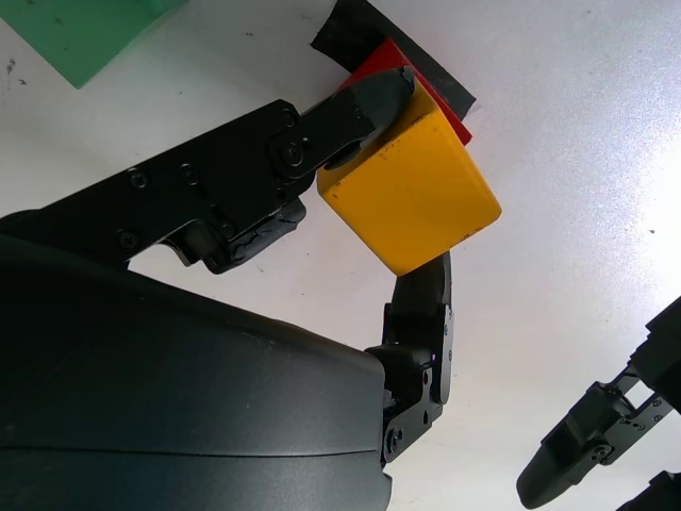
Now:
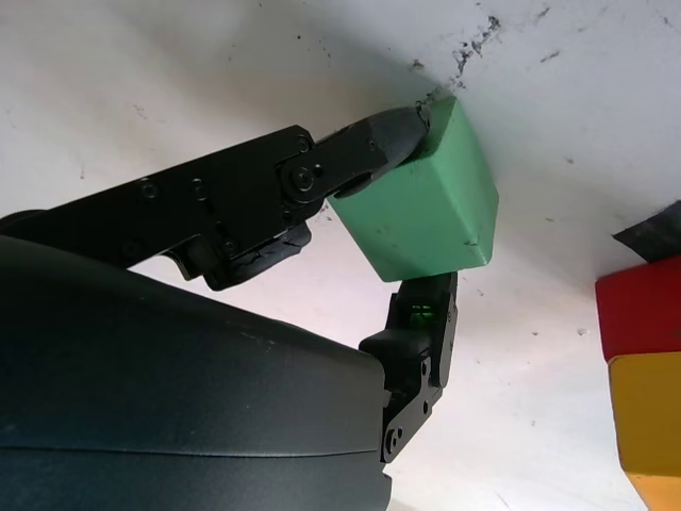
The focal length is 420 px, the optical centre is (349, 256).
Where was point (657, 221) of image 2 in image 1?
[340, 18]
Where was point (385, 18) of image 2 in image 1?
out of view
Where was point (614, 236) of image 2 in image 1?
[314, 47]
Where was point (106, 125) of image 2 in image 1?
out of view
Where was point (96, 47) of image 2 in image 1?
out of view
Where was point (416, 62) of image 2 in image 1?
out of view
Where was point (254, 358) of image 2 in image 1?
on the gripper
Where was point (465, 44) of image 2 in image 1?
out of view
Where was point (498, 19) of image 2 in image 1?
out of view
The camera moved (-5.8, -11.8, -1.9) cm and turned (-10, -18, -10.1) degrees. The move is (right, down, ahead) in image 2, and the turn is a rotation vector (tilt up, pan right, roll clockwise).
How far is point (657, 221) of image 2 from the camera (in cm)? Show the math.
Match in image 1: (340, 18)
Lens distortion: small
Without the rotation = (340, 18) rotated by (10, 18, 10.1) degrees = (543, -96)
Disparity in y = -96 − 221 = -317 px
Pixels from centre = -96 − 256 = -352 px
Depth = (focal length × move down − pixels from centre × move ahead) / disparity = (420 × (-11.8) − (-352) × (-1.9)) / (-317) = (-4956 − 668.8) / (-317) = -5624.8 / (-317) = 17.7 cm
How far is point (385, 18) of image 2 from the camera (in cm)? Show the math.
Match in image 1: out of view, so can't triangulate
Depth by eye ≈ 15.5 cm
